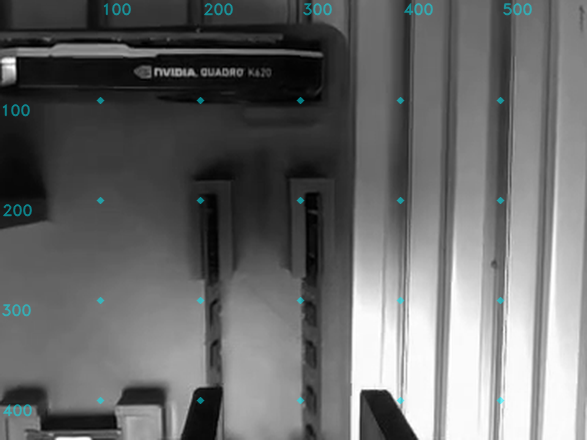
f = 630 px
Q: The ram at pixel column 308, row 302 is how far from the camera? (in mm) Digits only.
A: 242
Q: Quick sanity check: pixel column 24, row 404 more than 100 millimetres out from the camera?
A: Yes.
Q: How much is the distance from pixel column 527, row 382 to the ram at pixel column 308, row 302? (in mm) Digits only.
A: 97
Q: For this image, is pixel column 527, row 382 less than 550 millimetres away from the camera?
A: Yes.
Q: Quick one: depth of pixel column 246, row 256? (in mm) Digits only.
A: 238
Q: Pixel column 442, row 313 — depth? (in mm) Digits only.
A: 254
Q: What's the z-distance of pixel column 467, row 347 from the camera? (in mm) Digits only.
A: 256
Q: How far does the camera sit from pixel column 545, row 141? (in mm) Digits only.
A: 252
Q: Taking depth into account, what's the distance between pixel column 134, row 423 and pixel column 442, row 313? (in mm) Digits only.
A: 127
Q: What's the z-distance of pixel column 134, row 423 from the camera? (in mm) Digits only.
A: 231
